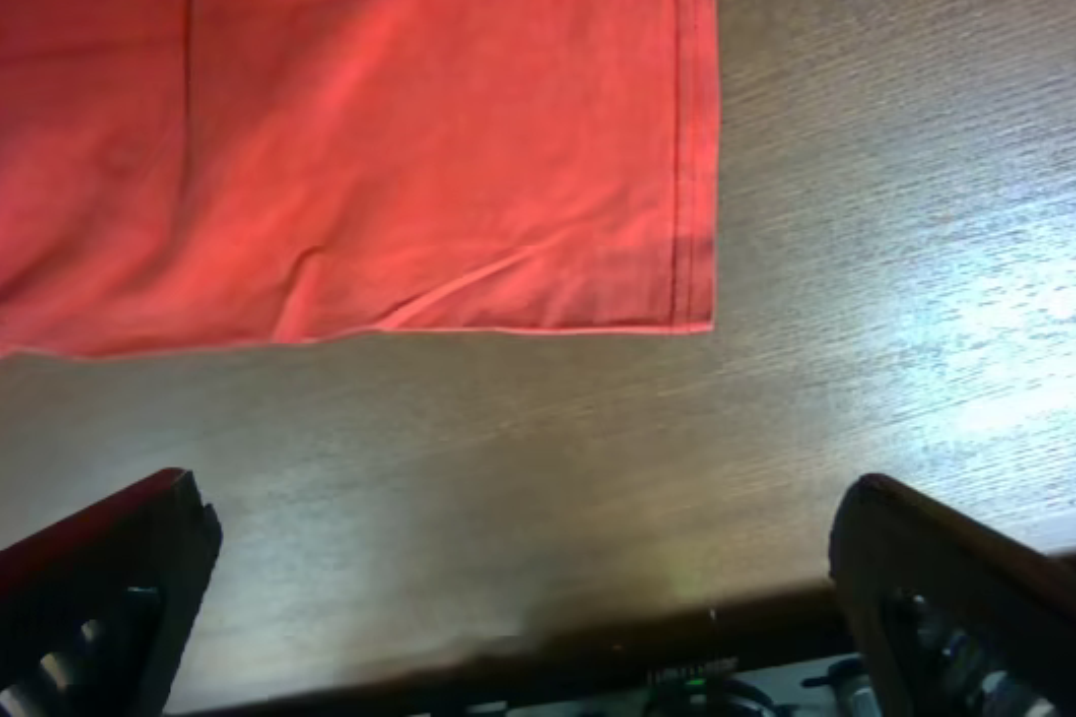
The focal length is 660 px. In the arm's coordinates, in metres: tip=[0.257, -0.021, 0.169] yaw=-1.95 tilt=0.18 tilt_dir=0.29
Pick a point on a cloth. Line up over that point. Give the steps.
Cloth: pixel (206, 165)
Going straight down, the gripper lands at: (576, 308)
Gap right in the image ~ -0.151 m
Gap up in the image ~ 0.056 m
Image right, in the arm's axes = (cos(yaw), sin(yaw)) = (cos(-1.95), sin(-1.95)) = (-0.370, -0.929)
Image up, in the arm's axes = (-sin(yaw), cos(yaw)) = (0.929, -0.370)
Move = gap right * image right + gap up * image up = -0.151 * (-0.370, -0.929) + 0.056 * (0.929, -0.370) = (0.108, 0.120) m
New position = tip + move = (0.257, -0.021) + (0.108, 0.120) = (0.365, 0.099) m
Length of the move = sqrt(0.108**2 + 0.120**2) = 0.161 m
Lined up to begin with (within 0.02 m)? 0.161 >= 0.02, so no
